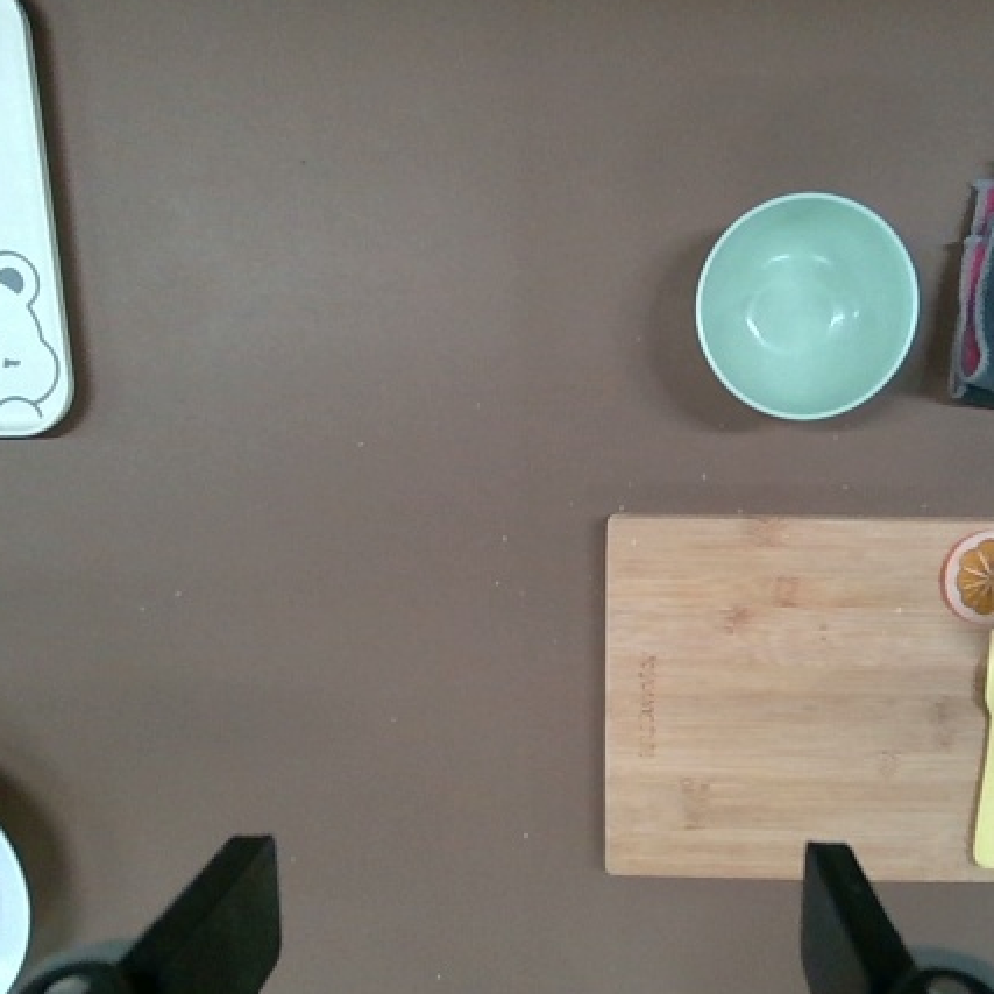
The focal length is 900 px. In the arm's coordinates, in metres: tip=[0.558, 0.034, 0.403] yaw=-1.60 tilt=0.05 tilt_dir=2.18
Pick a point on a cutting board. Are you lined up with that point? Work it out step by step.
Cutting board: pixel (792, 671)
Where the gripper would land: (612, 538)
Error right in the image ≈ 0.112 m
Error up in the image ≈ -0.085 m
Image right, in the arm's axes = (cos(yaw), sin(yaw)) = (cos(-1.60), sin(-1.60)) = (-0.029, -1.000)
Image up, in the arm's axes = (-sin(yaw), cos(yaw)) = (1.000, -0.029)
Move = error right × image right + error up × image up = 0.112 × (-0.029, -1.000) + (-0.085) × (1.000, -0.029) = (-0.088, -0.110) m
New position = tip + move = (0.558, 0.034) + (-0.088, -0.110) = (0.470, -0.076) m
Distance to move = √((-0.088)² + (-0.110)²) = 0.141 m
Lined up (within 0.02 m)? 0.141 ≥ 0.02, so no
